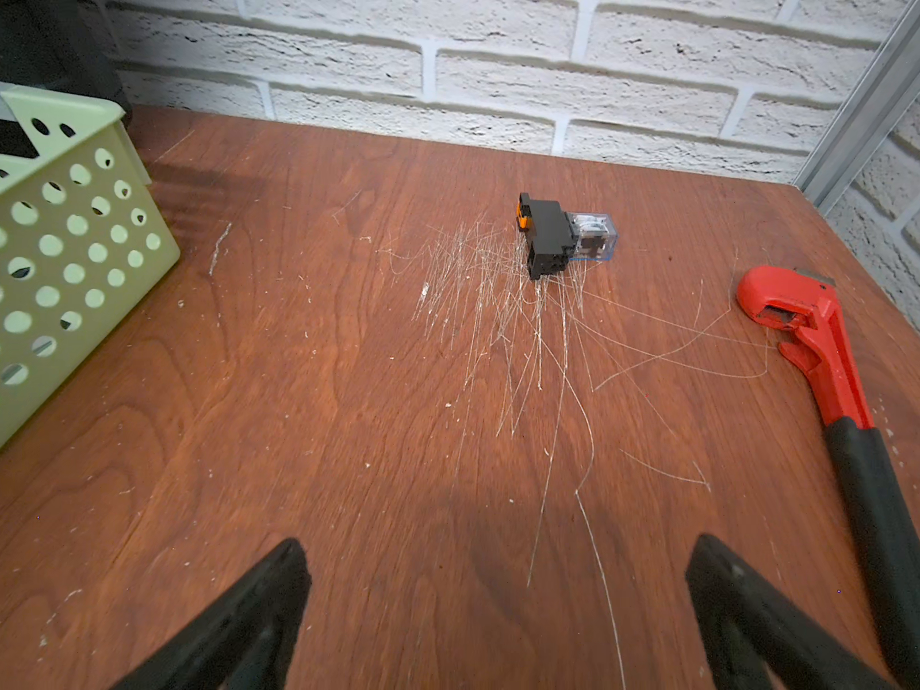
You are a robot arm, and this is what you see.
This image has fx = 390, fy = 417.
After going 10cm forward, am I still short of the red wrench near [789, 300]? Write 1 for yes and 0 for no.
1
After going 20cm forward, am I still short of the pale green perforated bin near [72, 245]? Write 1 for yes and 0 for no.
0
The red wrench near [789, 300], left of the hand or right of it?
Right
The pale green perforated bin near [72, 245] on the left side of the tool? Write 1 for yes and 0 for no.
1
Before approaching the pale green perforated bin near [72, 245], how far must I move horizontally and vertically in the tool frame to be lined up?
Left by 21.7cm; up by 4.2cm
